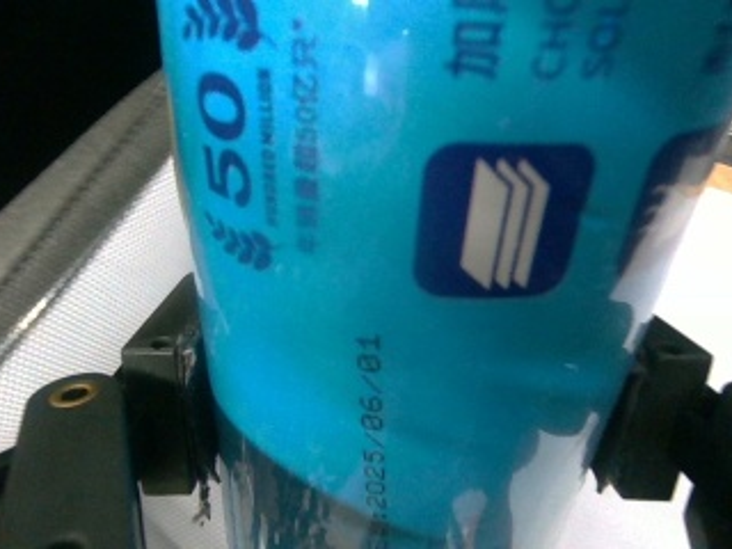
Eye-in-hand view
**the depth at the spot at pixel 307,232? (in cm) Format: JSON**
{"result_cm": 5.3}

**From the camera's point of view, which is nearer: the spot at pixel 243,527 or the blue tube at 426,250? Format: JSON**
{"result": "blue tube at 426,250"}

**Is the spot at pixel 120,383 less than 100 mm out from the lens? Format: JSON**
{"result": true}

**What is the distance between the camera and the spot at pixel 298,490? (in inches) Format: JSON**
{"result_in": 2.7}

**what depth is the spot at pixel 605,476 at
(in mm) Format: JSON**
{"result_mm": 84}

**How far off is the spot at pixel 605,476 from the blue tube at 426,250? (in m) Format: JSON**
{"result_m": 0.059}

